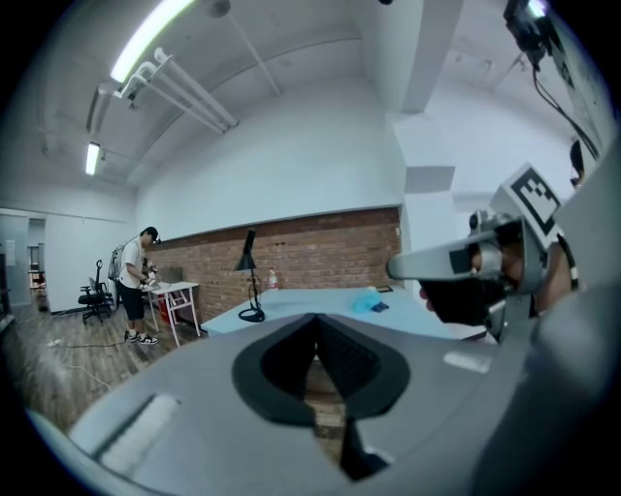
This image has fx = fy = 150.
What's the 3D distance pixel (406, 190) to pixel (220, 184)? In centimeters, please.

182.0 centimeters

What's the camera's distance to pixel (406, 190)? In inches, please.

36.7 inches

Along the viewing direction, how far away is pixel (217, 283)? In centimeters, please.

162.1 centimeters

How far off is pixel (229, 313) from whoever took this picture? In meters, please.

0.835 meters

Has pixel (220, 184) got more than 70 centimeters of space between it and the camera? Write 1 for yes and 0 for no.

1

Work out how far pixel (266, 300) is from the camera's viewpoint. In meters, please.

1.064 meters

